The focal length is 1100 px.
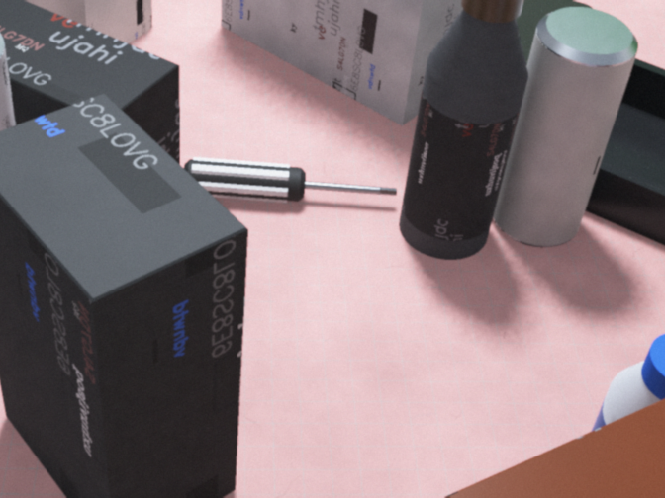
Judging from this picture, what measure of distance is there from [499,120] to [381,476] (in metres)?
0.19

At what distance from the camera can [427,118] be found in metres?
0.58

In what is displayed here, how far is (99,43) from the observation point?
62.6 centimetres

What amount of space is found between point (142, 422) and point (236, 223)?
0.09m

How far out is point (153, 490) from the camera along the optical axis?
1.497ft

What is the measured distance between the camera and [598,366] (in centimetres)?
58.0

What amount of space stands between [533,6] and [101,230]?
53.1 centimetres

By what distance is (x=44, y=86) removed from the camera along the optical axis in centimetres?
59.2

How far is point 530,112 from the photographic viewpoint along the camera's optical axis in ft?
1.93

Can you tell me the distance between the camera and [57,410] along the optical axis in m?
0.45

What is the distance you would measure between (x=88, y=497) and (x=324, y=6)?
1.217 feet

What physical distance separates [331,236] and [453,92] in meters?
0.12

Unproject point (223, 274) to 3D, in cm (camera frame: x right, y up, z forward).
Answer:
(-4.0, -0.9, 39.8)

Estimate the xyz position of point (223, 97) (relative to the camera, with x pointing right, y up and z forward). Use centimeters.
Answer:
(-7.2, 10.0, 72.3)

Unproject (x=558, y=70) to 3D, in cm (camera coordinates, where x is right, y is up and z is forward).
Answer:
(11.5, 9.1, 56.1)

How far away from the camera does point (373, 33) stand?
2.269 feet

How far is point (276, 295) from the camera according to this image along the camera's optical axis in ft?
1.96

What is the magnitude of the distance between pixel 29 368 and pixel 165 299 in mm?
101
